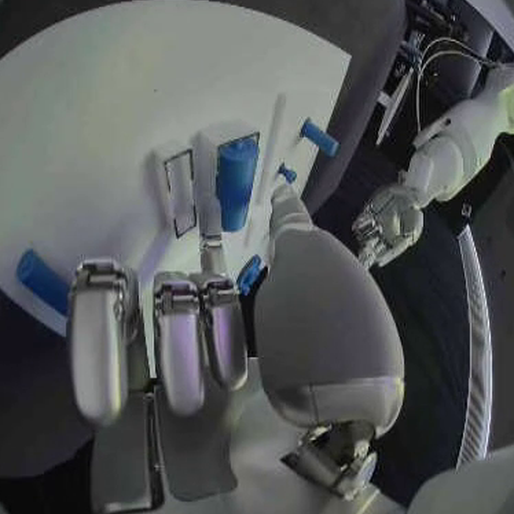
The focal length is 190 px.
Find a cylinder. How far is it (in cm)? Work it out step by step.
Position in the image: (235, 182)
Edges: (215, 180), (251, 182)
Size in pixels = √((251 − 215)² + (182 − 180)²) = 36 px
Real size ≈ 2.5 cm
Depth = focal length × real size ÷ size in pixels = 190 × 2.5 ÷ 36 = 13.2 cm
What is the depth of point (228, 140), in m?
0.111
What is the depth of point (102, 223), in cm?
9.1
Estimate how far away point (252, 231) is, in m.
0.271
